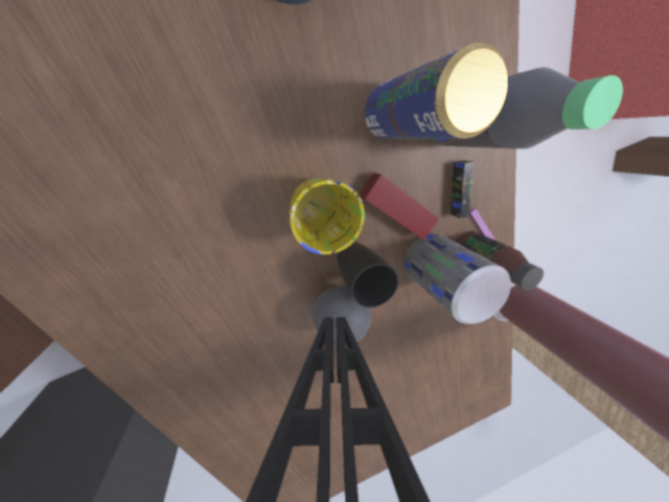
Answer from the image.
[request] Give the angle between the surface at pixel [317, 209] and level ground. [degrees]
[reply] 0
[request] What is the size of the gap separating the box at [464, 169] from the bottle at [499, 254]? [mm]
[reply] 35
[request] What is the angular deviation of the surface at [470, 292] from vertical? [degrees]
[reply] 90
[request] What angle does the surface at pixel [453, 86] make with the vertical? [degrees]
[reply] 89
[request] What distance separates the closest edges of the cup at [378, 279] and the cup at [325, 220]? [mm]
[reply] 28
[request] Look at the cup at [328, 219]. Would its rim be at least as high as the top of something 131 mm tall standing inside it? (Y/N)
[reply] N
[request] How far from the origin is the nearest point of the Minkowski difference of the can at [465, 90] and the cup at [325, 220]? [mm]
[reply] 64
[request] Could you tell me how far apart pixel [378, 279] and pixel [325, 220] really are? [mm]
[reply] 97
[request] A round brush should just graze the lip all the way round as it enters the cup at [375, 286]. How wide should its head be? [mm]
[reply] 51
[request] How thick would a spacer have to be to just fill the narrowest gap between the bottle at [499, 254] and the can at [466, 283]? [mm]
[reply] 9
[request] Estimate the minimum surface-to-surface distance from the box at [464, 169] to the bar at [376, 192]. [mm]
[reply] 33
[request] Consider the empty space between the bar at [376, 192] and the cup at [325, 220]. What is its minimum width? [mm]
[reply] 24
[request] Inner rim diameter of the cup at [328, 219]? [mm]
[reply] 65
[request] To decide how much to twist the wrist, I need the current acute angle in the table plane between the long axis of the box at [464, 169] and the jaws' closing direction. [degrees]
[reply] 82
